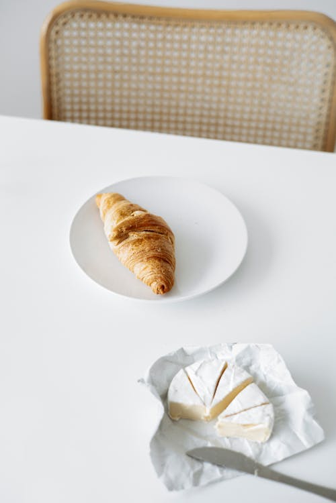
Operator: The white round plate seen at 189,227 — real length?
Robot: Around 23.0 centimetres.
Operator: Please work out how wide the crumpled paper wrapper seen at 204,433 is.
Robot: Around 17.1 centimetres.
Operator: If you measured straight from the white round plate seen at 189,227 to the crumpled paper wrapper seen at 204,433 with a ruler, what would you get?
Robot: Around 33.9 centimetres.
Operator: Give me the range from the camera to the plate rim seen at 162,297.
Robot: Around 106.4 centimetres.
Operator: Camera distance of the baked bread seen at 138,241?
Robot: Around 109.8 centimetres.
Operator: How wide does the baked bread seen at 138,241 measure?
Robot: Around 7.2 centimetres.
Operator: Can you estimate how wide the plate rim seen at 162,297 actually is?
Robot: Around 21.2 centimetres.
